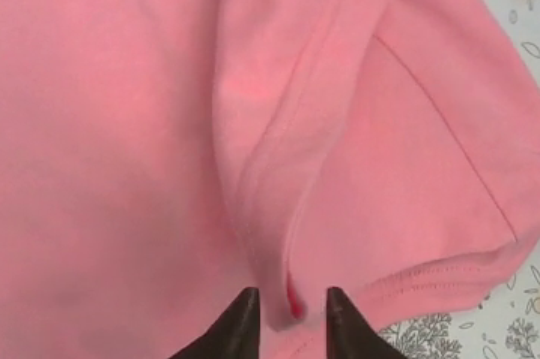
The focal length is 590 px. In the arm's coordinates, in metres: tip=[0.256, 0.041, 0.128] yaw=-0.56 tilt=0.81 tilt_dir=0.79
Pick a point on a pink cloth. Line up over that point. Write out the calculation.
Pink cloth: pixel (127, 89)
Spot straight below the gripper: (248, 254)
Offset right in the picture ≈ -0.046 m
Offset up in the picture ≈ 0.067 m
Picture right, in the arm's axes = (cos(yaw), sin(yaw)) = (cos(-0.56), sin(-0.56)) = (0.847, -0.531)
Picture up, in the arm's axes = (-sin(yaw), cos(yaw)) = (0.531, 0.847)
Move = offset right × picture right + offset up × picture up = -0.046 × (0.847, -0.531) + 0.067 × (0.531, 0.847) = (-0.003, 0.081) m
Goal = tip + move = (0.256, 0.041) + (-0.003, 0.081) = (0.253, 0.122) m
Length of the move = √((-0.003)² + 0.081²) = 0.081 m
Lined up to begin with (within 0.02 m)? 0.081 ≥ 0.02, so no
